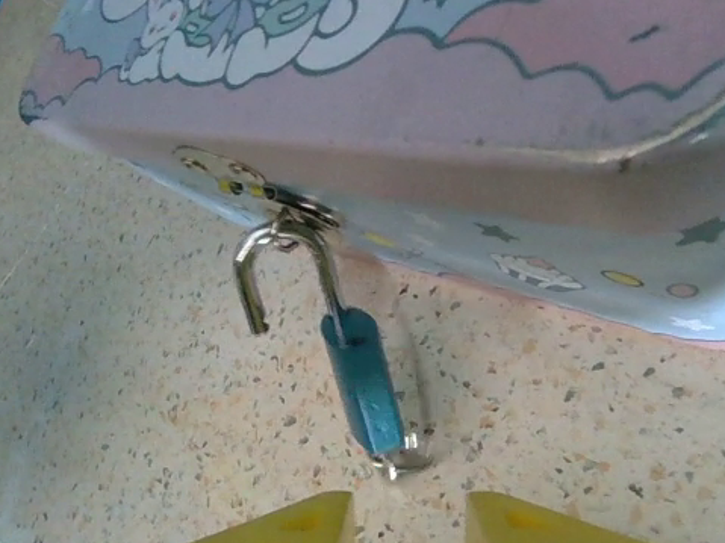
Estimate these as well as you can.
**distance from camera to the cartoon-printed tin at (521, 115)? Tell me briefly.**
The cartoon-printed tin at (521, 115) sits 0.060 m from the camera.

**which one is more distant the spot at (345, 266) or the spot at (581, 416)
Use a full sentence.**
Between the spot at (345, 266) and the spot at (581, 416), the one lying at greater depth is the spot at (345, 266).

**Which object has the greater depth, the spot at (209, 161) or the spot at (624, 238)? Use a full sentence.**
Comparing the spot at (624, 238) and the spot at (209, 161), the more distant object is the spot at (209, 161).

